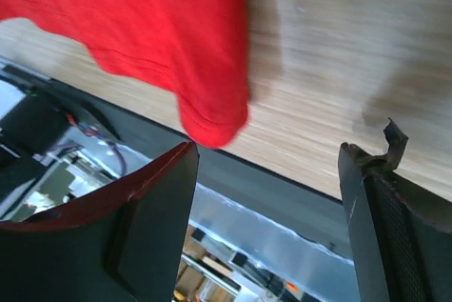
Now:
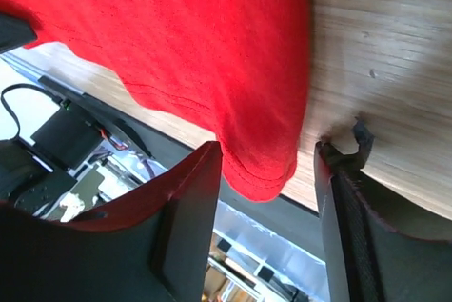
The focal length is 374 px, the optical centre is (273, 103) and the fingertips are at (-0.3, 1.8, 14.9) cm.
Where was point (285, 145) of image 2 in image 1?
[233, 85]
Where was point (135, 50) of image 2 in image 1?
[96, 13]
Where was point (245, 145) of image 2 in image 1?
[199, 93]
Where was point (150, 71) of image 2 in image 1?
[111, 34]
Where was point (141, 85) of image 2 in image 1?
[104, 50]
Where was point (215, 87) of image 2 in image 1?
[170, 41]
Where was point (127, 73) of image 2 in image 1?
[90, 38]
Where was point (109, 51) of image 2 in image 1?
[72, 16]
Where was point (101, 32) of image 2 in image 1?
out of view
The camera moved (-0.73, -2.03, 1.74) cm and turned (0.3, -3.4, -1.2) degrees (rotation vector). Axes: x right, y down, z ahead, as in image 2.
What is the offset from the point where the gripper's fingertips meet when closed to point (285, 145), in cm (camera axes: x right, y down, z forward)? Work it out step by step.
In image 1: (233, 85)
Lens distortion: small
Corrected for the turn = (233, 85) rotated by (-0.3, 3.4, 1.2) degrees = (256, 86)
Disparity in y = 86 - 145 = -59 px
Pixels from centre = 86 - 103 = -17 px
Depth = (focal length * move down - pixels from centre * move ahead) / disparity = (374 * (-2.03) - (-17) * 1.74) / (-59) = (-759.22 - (-29.58)) / (-59) = -729.64 / (-59) = 12.4 cm
Right of the camera = (x - centre x) * depth / focal length = (285 - 273) * 12.4 / 374 = 0.4 cm
Down from the camera = (y - centre y) * depth / focal length = (145 - 103) * 12.4 / 374 = 1.4 cm
From the fingertips = (right, down, depth) - fingertips = (0.4, 1.4, 12.4) - (-0.3, 1.8, 14.9) = (0.7, -0.4, -2.5) cm
Would the fingertips close on that exact spot? no
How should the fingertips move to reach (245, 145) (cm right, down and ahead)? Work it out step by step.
In image 1: (199, 93)
Lens distortion: small
Corrected for the turn = (199, 93) rotated by (-0.3, 3.4, 1.2) degrees = (222, 94)
Disparity in y = 94 - 145 = -51 px
Pixels from centre = 94 - 103 = -9 px
Depth = (focal length * move down - pixels from centre * move ahead) / disparity = (374 * (-2.03) - (-9) * 1.74) / (-51) = (-759.22 - (-15.66)) / (-51) = -743.56 / (-51) = 14.6 cm
Right of the camera = (x - centre x) * depth / focal length = (245 - 273) * 14.6 / 374 = -1.1 cm
Down from the camera = (y - centre y) * depth / focal length = (145 - 103) * 14.6 / 374 = 1.6 cm
From the fingertips = (right, down, depth) - fingertips = (-1.1, 1.6, 14.6) - (-0.3, 1.8, 14.9) = (-0.8, -0.2, -0.3) cm
Would the fingertips close on that exact spot? yes
